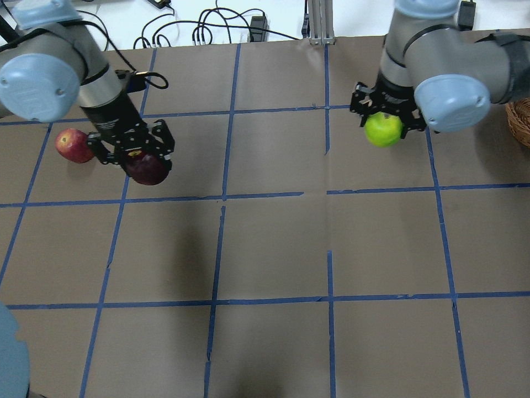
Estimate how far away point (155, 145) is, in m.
0.712
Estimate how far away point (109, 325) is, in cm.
78.8
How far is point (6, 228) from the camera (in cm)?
89.7
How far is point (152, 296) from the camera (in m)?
0.804
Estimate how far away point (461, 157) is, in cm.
90.3
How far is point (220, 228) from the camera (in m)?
0.863
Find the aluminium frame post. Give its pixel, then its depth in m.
(321, 12), 0.974 m
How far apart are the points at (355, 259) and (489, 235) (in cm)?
29.2
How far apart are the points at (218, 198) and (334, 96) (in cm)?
39.0
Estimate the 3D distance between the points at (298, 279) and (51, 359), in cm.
51.4
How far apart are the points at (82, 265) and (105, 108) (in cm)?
41.1
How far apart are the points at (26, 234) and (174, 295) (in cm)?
39.9
